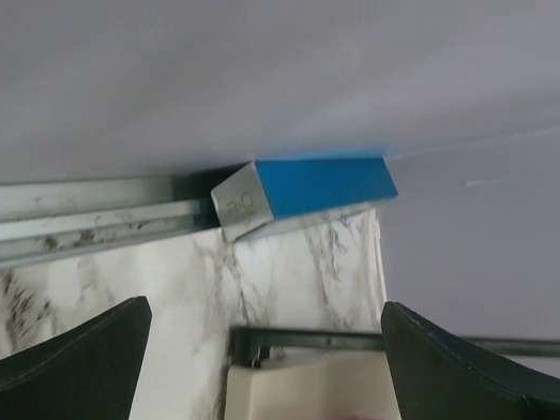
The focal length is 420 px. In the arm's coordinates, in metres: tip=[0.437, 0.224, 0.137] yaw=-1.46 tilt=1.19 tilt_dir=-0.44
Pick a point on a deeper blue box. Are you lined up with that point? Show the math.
Deeper blue box: at (305, 186)
Going straight down, the gripper lands at: (93, 301)
Gap right in the image ≈ 0.129 m
Gap up in the image ≈ 0.076 m
Image right, in the arm's axes = (cos(yaw), sin(yaw)) = (cos(-1.46), sin(-1.46)) = (0.111, -0.994)
Image up, in the arm's axes = (-sin(yaw), cos(yaw)) = (0.994, 0.111)
Move = gap right × image right + gap up × image up = 0.129 × (0.111, -0.994) + 0.076 × (0.994, 0.111) = (0.090, -0.120) m
Target = tip + move = (0.437, 0.224) + (0.090, -0.120) = (0.527, 0.104) m
Length of the move = √(0.090² + (-0.120)²) = 0.150 m
Lined up (within 0.02 m)? 0.150 ≥ 0.02, so no
